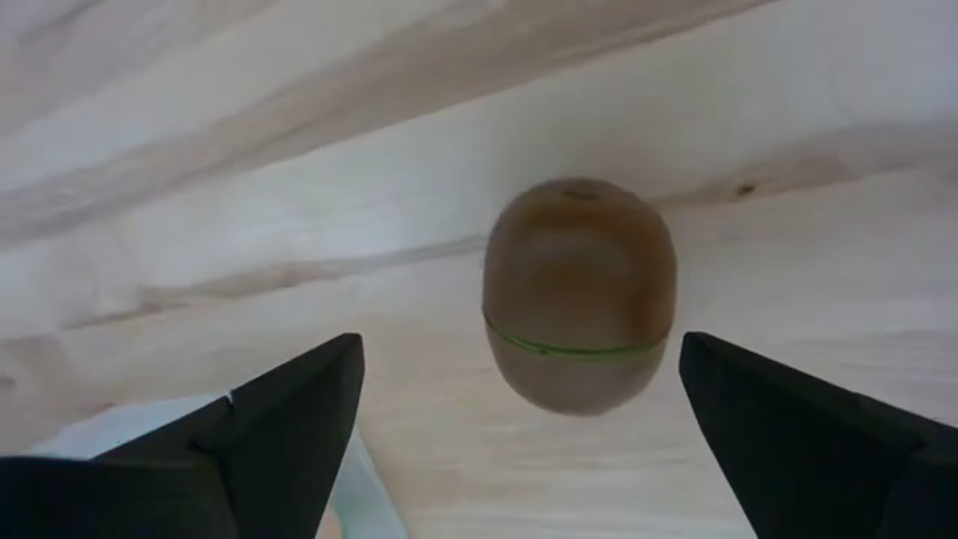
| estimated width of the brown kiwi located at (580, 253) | 5 cm. |
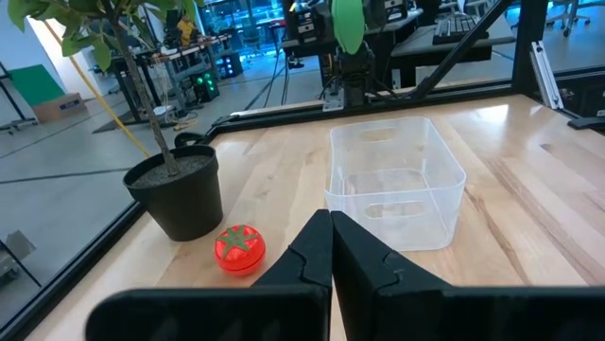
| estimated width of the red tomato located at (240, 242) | 5 cm. |
